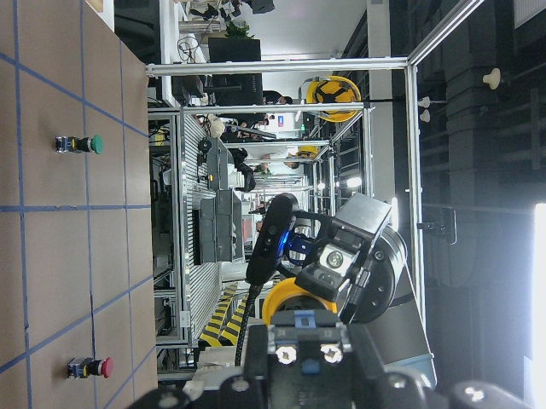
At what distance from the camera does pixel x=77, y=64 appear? 85.9 centimetres
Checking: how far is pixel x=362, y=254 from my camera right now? 23.9 centimetres
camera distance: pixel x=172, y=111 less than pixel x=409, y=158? Nope
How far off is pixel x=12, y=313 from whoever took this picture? 61.7 centimetres
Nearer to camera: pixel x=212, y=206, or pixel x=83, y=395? Pixel x=83, y=395
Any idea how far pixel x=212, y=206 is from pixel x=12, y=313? 156.3 centimetres
